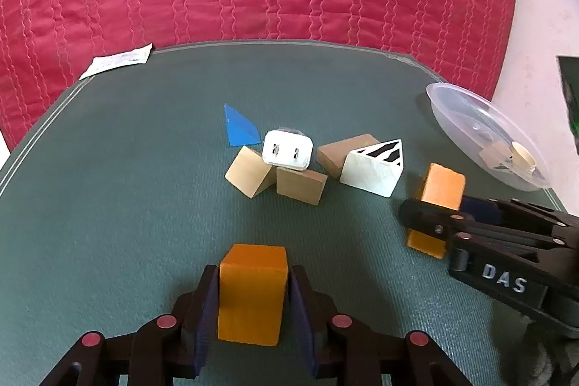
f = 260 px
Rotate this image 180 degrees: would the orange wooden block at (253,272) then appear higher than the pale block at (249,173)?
Yes.
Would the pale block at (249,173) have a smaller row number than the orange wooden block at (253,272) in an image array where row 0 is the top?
Yes.
